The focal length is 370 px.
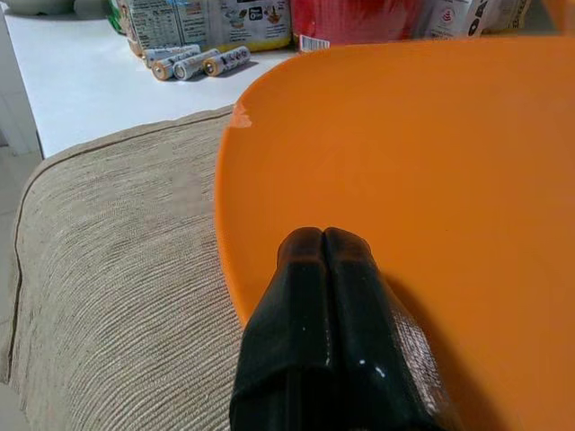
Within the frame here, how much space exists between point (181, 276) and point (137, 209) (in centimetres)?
4.5

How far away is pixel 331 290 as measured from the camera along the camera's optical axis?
2.85 inches

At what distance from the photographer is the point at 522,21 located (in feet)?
1.040

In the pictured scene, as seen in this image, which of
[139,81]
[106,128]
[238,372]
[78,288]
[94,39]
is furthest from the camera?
[94,39]

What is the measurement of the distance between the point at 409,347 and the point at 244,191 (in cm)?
9.3

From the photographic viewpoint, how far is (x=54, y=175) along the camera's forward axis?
17.5 cm

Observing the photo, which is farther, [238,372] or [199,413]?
[199,413]

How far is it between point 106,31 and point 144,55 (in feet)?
0.417

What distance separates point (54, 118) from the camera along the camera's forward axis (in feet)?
0.747

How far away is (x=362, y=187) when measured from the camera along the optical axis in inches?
5.43

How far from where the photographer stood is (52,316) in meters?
0.128

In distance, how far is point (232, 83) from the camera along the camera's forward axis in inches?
10.75

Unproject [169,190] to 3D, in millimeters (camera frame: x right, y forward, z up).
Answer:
(-53, 157, 11)

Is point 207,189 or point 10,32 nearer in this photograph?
point 207,189

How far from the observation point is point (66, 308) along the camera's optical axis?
0.405 ft

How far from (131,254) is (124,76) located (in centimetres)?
20.7

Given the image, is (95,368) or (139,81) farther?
(139,81)

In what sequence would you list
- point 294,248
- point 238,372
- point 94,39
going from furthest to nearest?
1. point 94,39
2. point 294,248
3. point 238,372

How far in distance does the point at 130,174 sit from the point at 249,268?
0.290ft

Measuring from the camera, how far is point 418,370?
5.9cm

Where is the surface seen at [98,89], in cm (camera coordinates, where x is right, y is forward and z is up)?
(-14.0, 26.3, 9.3)

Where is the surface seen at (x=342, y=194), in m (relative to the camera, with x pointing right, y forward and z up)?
(0.019, 0.135, 0.008)

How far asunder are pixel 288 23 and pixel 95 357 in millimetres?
309
